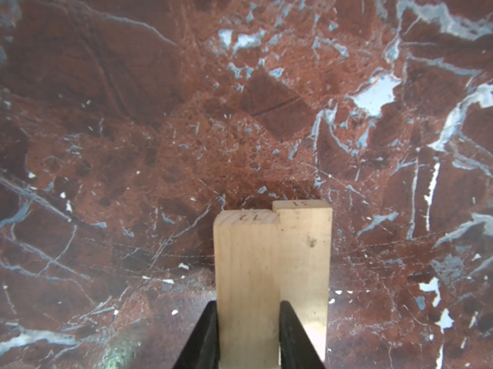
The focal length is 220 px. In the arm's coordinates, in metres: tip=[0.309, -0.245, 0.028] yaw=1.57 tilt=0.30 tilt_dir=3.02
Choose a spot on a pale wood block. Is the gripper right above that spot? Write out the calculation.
Pale wood block: pixel (245, 266)
Going straight down, the gripper lands at: (250, 316)
Gap right in the picture: about -0.002 m
Gap up in the picture: about 0.026 m
Picture right, in the arm's axes = (cos(yaw), sin(yaw)) = (cos(1.57), sin(1.57)) = (0.001, 1.000)
Picture up, in the arm's axes = (-sin(yaw), cos(yaw)) = (-1.000, 0.001)
Move = gap right * picture right + gap up * picture up = -0.002 * (0.001, 1.000) + 0.026 * (-1.000, 0.001) = (-0.026, -0.002) m
New position = tip + move = (0.309, -0.245) + (-0.026, -0.002) = (0.283, -0.247) m
Distance to move = sqrt((-0.026)^2 + (-0.002)^2) = 0.026 m
Lined up (within 0.02 m)? 0.026 >= 0.02, so no
